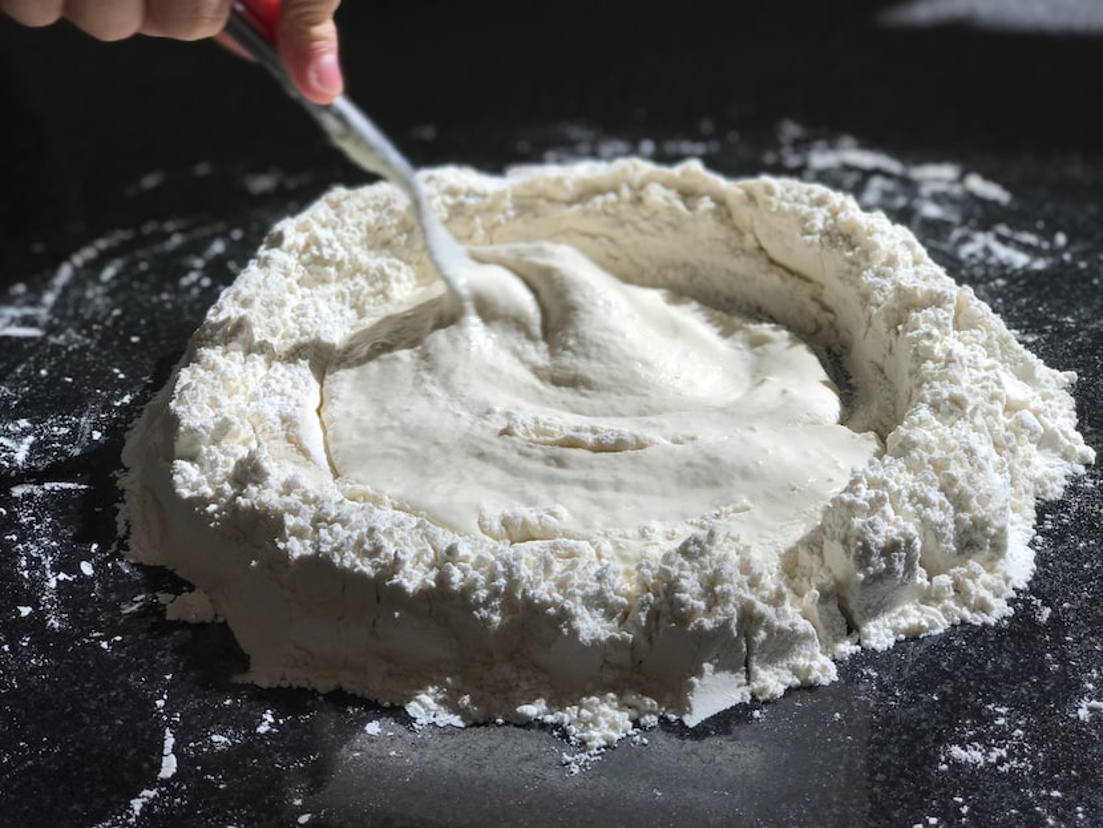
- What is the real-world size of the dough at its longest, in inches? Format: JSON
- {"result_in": 10.6}
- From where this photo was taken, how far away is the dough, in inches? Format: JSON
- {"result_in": 20.7}
